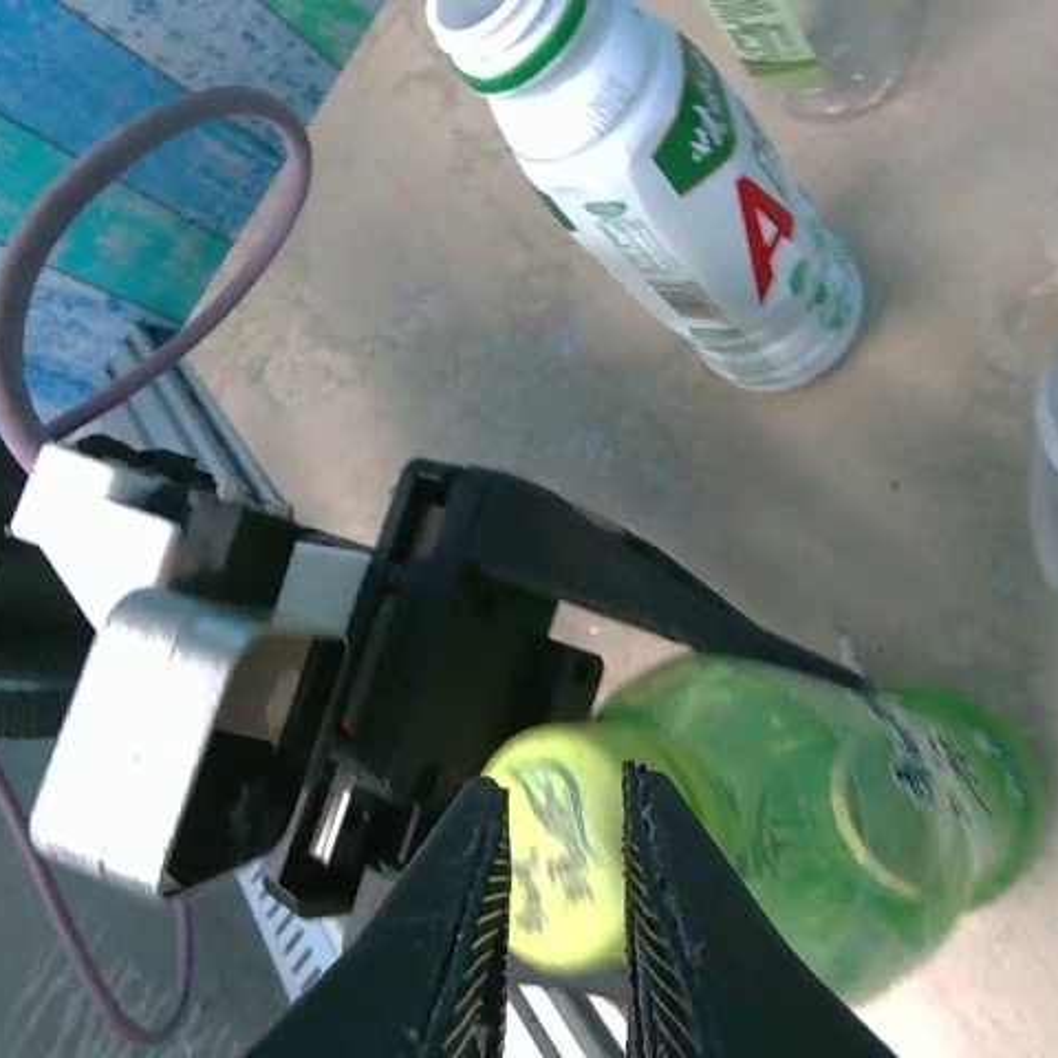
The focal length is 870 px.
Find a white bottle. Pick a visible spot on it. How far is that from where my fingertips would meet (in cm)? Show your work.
Where the fingertips would meet: at (564, 818), depth ≈ 9.6 cm
White bottle: at (646, 155), depth ≈ 22.6 cm
Forward = object depth - fingertip depth = 22.6 - 9.6 = 13.0 cm
Right of the fingertips ≈ 2.4 cm
Down from the fingertips ≈ -12.9 cm
Distance = √(forward² + right² + down²) = √(13.0² + 2.4² + (-12.9)²) = 18.5 cm
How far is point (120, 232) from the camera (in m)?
0.642
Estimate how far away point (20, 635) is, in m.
0.187
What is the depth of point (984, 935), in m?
0.266
